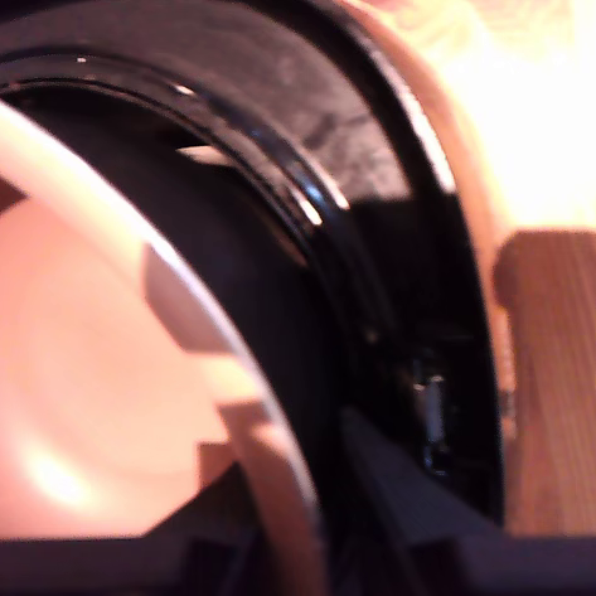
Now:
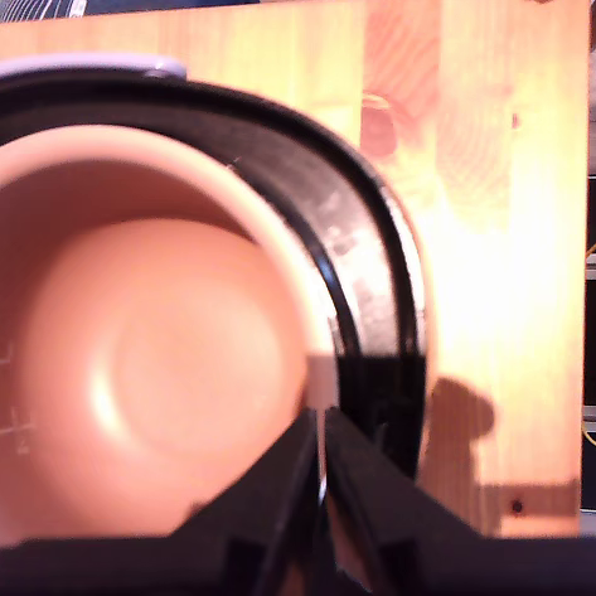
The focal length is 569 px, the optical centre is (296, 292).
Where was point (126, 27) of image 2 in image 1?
out of view
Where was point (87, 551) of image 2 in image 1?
on the gripper
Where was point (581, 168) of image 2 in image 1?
out of view
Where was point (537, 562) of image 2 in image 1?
on the gripper
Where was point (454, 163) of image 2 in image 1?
out of view
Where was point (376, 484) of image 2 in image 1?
on the gripper
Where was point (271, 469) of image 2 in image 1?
on the gripper
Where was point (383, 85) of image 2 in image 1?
out of view
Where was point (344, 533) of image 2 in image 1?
on the gripper
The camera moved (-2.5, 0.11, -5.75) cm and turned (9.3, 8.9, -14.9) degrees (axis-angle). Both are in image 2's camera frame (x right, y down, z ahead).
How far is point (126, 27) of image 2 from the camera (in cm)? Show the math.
Match in image 1: out of view, so can't triangulate
Estimated depth ≈ 39.7 cm
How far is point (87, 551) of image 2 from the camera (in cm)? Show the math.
Match in image 1: it moves with the camera, so can't triangulate
Estimated depth ≈ 5.8 cm
